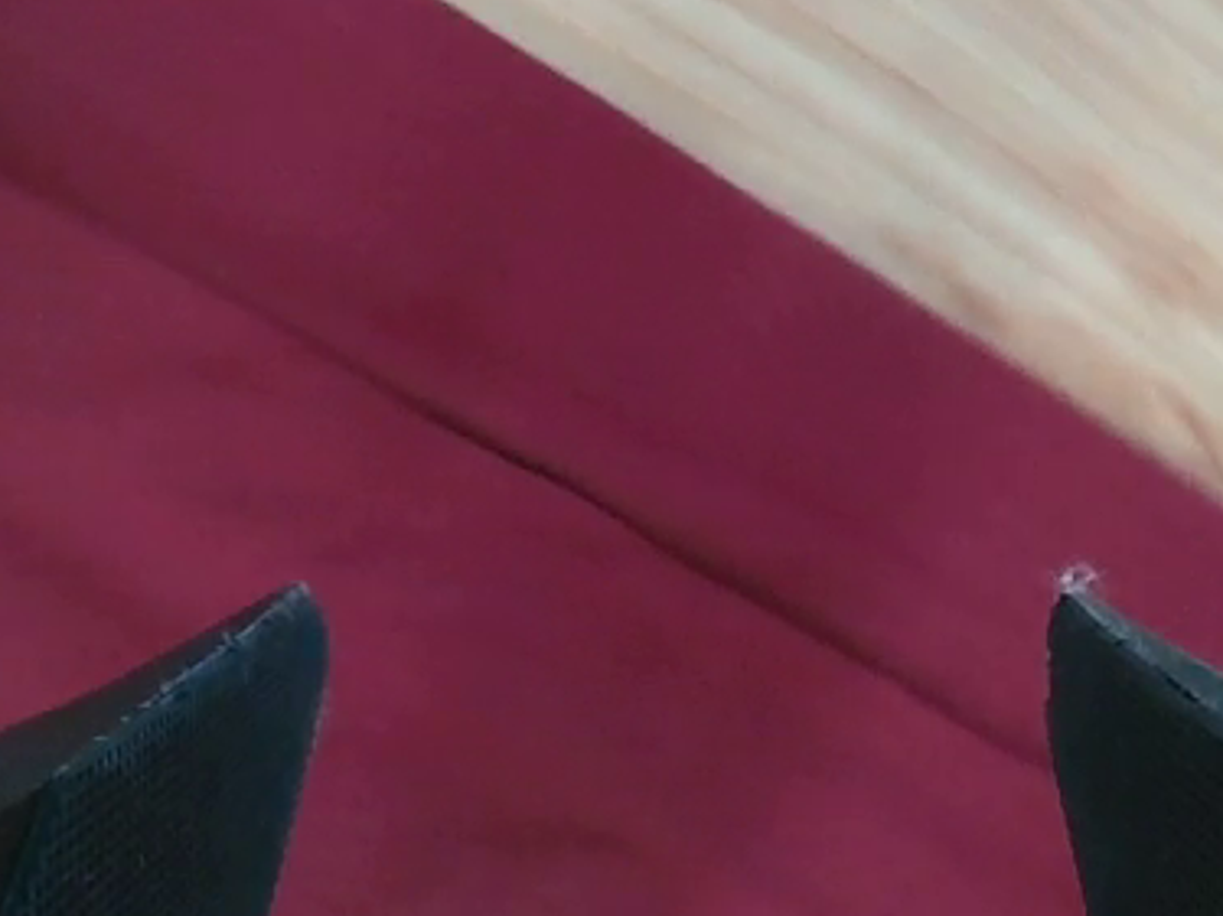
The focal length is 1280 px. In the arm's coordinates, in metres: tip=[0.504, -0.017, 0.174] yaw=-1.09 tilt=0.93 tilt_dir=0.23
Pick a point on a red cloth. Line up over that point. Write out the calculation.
Red cloth: pixel (164, 272)
Going straight down, the gripper lands at: (474, 562)
Gap right in the image: about -0.068 m
Gap up in the image: about 0.062 m
Image right, in the arm's axes = (cos(yaw), sin(yaw)) = (cos(-1.09), sin(-1.09)) = (0.462, -0.887)
Image up, in the arm's axes = (-sin(yaw), cos(yaw)) = (0.887, 0.462)
Move = gap right * image right + gap up * image up = -0.068 * (0.462, -0.887) + 0.062 * (0.887, 0.462) = (0.024, 0.089) m
New position = tip + move = (0.504, -0.017) + (0.024, 0.089) = (0.528, 0.072) m
Length of the move = sqrt(0.024^2 + 0.089^2) = 0.092 m
Lined up already (within 0.02 m)? 0.092 >= 0.02, so no
